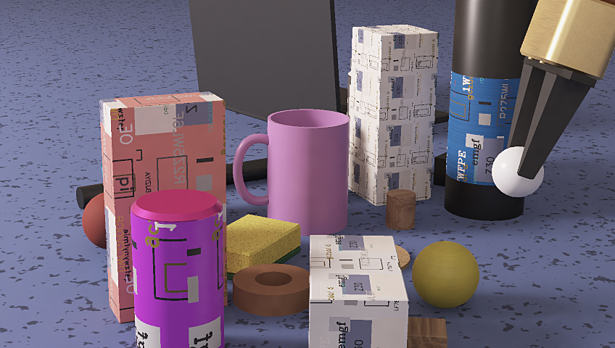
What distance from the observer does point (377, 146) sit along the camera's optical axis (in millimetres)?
1052

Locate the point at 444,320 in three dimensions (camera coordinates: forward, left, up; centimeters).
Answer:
(71.5, -10.2, -10.9)

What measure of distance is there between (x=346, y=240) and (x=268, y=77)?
0.710m

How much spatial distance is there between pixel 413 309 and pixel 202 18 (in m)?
0.832

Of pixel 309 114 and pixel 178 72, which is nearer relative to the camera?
pixel 309 114

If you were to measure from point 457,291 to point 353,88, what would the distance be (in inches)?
14.61

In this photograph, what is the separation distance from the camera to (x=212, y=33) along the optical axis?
150.4 centimetres

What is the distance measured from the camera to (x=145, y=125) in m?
0.736

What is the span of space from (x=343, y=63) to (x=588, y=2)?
51.02 inches

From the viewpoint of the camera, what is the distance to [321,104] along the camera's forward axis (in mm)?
1339

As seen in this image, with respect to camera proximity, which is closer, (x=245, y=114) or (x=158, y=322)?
(x=158, y=322)

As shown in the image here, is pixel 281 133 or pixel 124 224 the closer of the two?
pixel 124 224

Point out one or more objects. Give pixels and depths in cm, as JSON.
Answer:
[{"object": "can", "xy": [178, 270], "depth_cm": 67.0}, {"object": "ball", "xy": [510, 176], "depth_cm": 73.2}]

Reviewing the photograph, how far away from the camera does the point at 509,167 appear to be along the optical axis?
0.733 metres

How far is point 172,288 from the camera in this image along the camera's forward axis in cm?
67.4

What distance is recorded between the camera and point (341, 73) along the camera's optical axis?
1.855 meters

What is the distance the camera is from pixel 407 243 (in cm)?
95.8

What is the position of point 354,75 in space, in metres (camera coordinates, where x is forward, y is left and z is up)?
(1.086, -0.053, 0.113)
